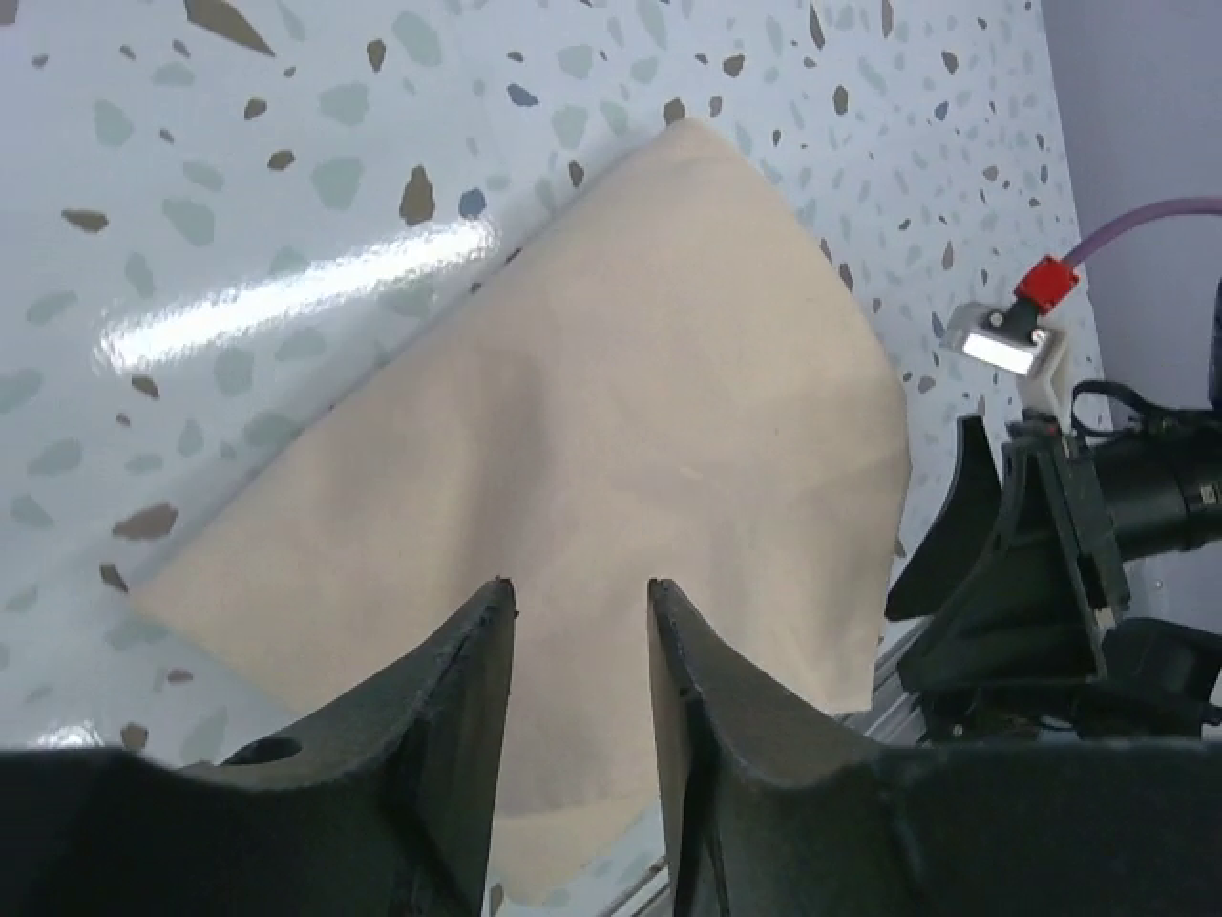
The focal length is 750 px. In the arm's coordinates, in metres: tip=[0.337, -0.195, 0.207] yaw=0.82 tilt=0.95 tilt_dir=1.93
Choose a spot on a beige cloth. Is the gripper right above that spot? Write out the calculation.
Beige cloth: pixel (663, 400)
Going straight down, the gripper lands at: (375, 520)
Error right in the picture ~ 0.113 m
Error up in the picture ~ 0.048 m
Picture right, in the arm's axes = (cos(yaw), sin(yaw)) = (cos(0.82), sin(0.82)) = (0.682, 0.731)
Picture up, in the arm's axes = (-sin(yaw), cos(yaw)) = (-0.731, 0.682)
Move = error right * picture right + error up * picture up = 0.113 * (0.682, 0.731) + 0.048 * (-0.731, 0.682) = (0.042, 0.115) m
Goal = tip + move = (0.337, -0.195) + (0.042, 0.115) = (0.379, -0.080) m
Distance to move = sqrt(0.042**2 + 0.115**2) = 0.122 m
Lined up (within 0.02 m)? 0.122 >= 0.02, so no
